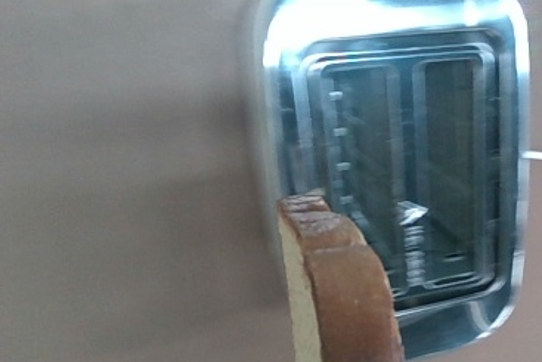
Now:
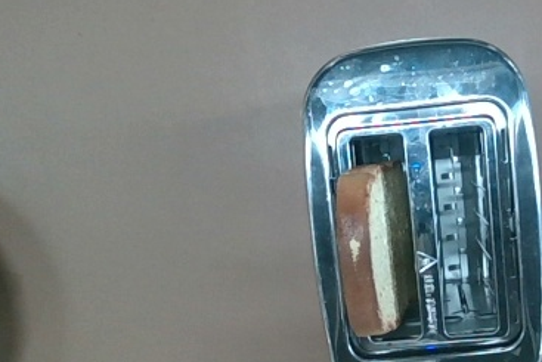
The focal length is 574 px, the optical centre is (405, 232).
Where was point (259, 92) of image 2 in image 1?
out of view
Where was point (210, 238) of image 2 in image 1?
[78, 177]
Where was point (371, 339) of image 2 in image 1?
hidden
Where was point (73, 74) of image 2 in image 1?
out of view
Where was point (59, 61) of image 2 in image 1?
out of view
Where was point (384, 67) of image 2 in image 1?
out of view
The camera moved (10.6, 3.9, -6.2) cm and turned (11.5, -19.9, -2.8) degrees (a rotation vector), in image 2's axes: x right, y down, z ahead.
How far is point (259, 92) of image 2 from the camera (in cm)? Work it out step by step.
Match in image 1: out of view, so can't triangulate
Depth ≈ 55.0 cm
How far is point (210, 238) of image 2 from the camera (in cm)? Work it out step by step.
Match in image 1: (78, 177)
Lens distortion: small
With the camera's turn undone = (78, 177) rotated by (-11.5, 19.9, 2.8) degrees = (307, 284)
Disparity in x = 307 - 210 = 97 px
Pixels from centre = 307 - 405 = -98 px
Depth = (focal length × move right - pixels from centre × move ahead) / disparity = (574 × 10.6 - (-98) × (-6.2)) / 97 = (6084.4 - 607.6) / 97 = 5476.8 / 97 = 56.5 cm
